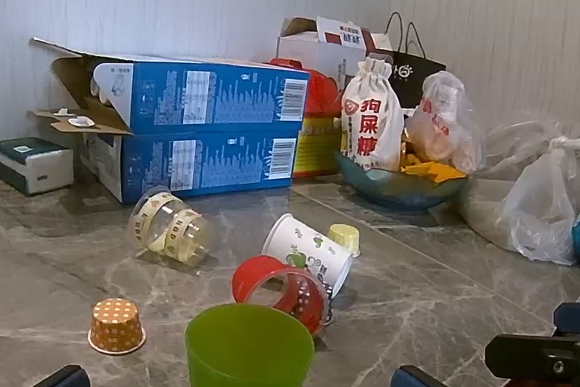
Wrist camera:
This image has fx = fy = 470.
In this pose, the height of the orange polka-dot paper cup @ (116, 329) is twenty-nine millimetres.
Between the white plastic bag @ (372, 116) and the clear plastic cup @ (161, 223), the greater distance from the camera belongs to the white plastic bag.
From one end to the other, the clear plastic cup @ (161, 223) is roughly ninety-six millimetres.
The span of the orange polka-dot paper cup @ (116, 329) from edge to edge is forty-two millimetres.
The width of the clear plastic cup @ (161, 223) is sixty-two millimetres.
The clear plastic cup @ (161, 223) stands sixty-nine millimetres high.
